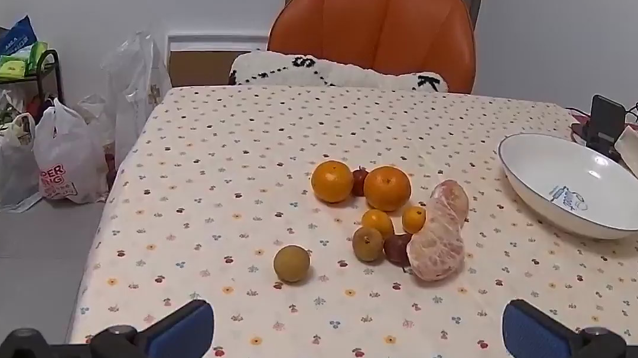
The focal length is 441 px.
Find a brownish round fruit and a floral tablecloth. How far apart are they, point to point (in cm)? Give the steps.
Brownish round fruit: at (367, 243), depth: about 34.0 cm
Floral tablecloth: at (258, 159), depth: about 46.2 cm
Difference in the image plane: about 13.9 cm
Depth difference = 46.2 - 34.0 = 12.2 cm
Distance = sqrt(difference in the image plane^2 + depth difference^2) = sqrt(13.9^2 + 12.2^2) = 18.5 cm
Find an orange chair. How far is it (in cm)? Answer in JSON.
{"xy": [374, 26], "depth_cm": 98.9}
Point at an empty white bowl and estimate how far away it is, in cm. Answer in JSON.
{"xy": [577, 184], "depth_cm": 50.9}
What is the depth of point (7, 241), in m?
1.215
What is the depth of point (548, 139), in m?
0.537
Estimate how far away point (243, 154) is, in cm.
46.7
